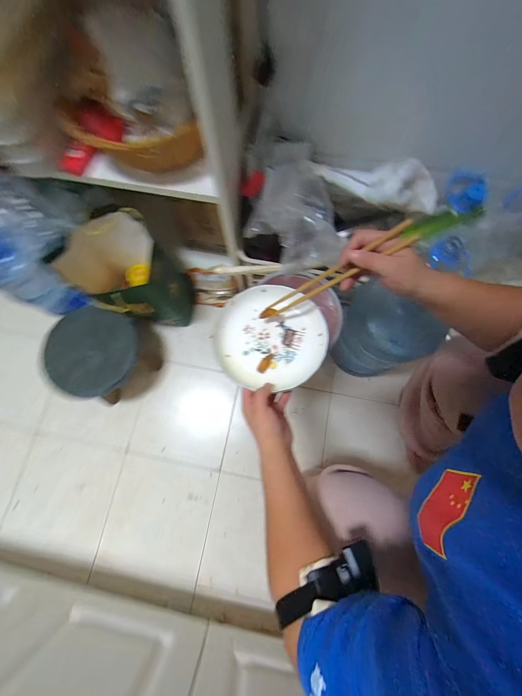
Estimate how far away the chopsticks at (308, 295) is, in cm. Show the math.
Opposite edges: (262, 317), (412, 222)
Real size ≈ 25.0 cm
Size in pixels = √((412 - 262)² + (317 - 222)²) = 178 px
Focal length ≈ 260 px
Distance from the camera = focal length · real size / size in pixels = 260 · 25.0 / 178 = 36.5 cm
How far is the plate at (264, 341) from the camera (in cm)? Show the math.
Opposite edges: (213, 338), (329, 338)
Real size ≈ 19.7 cm
Size in pixels = 329 - 213 = 116 px
Distance from the camera = focal length · real size / size in pixels = 260 · 19.7 / 116 = 44.2 cm
